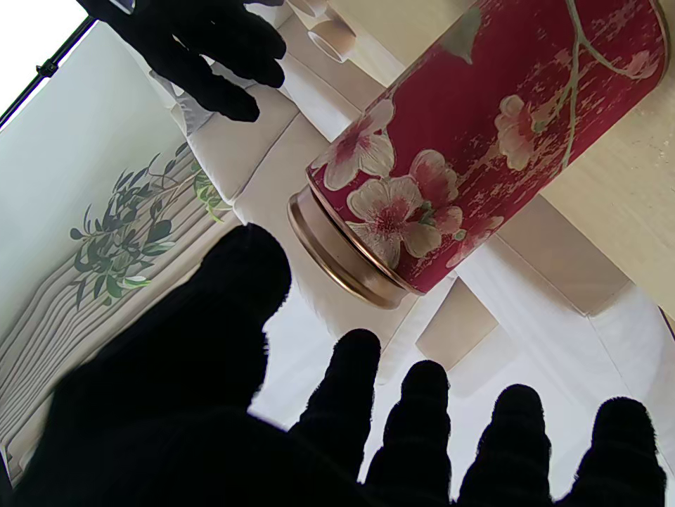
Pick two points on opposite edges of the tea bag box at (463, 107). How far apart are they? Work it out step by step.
Actual size ≈ 9.2 cm
Endpoints: (418, 57), (539, 190)
Apparent size = √((539 − 418)² + (190 − 57)²) = 180 px
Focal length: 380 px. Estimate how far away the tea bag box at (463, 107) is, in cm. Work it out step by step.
Depth = focal length × actual size ÷ apparent size = 380 × 9.2 ÷ 180 = 19.4 cm
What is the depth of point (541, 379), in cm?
57.2
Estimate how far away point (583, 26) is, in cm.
17.2
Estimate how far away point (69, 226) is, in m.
0.863
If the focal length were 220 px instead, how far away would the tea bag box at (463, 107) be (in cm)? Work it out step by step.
Depth = focal length × actual size ÷ apparent size = 220 × 9.2 ÷ 180 = 11.2 cm
